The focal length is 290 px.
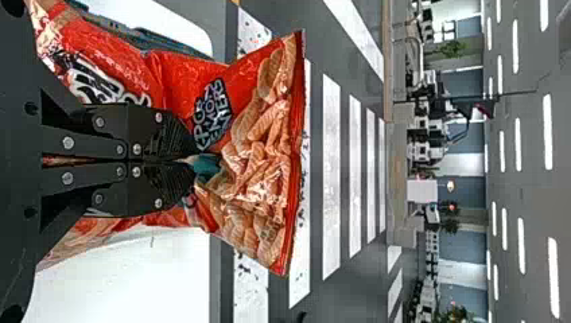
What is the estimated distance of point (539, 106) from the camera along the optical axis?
5290 millimetres

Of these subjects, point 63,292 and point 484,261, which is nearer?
point 63,292

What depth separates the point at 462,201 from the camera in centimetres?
1287.6

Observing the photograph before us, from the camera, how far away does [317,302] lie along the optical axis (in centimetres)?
295.3

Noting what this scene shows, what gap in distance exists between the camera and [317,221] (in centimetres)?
298.2

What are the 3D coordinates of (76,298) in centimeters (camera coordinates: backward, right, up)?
(-40.6, -29.4, -19.4)

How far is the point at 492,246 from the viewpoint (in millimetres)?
10949

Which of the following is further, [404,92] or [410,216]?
[410,216]

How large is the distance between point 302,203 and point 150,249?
7.365ft

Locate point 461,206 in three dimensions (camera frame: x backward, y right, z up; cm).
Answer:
(-1288.8, 779.8, -207.0)

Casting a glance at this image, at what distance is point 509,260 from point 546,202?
3.97m

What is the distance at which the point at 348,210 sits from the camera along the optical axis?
385.4 cm

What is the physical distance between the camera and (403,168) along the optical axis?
7.14 m

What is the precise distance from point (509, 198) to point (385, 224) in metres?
4.48

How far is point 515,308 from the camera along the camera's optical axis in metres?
7.46

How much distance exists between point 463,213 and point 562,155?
375.99 inches

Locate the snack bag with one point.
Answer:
(252, 155)

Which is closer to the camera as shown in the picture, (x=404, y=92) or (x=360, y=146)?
(x=360, y=146)
